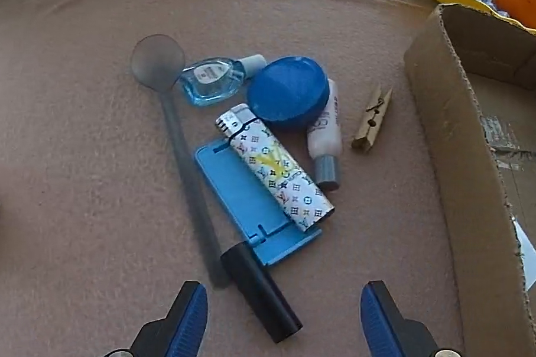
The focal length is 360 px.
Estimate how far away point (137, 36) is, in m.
0.227
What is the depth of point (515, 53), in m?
0.252
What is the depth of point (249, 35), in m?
0.245
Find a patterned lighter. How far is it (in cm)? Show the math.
Pixel: (247, 133)
Endpoints: (229, 111), (318, 220)
Apparent size = √((318 - 229)² + (220 - 111)²) = 141 px
Real size ≈ 7.9 cm
Distance = focal length × real size / apparent size = 360 × 7.9 / 141 = 20.2 cm
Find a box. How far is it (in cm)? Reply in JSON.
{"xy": [513, 126], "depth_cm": 25.8}
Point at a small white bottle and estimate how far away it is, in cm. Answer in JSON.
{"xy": [325, 147], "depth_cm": 20.2}
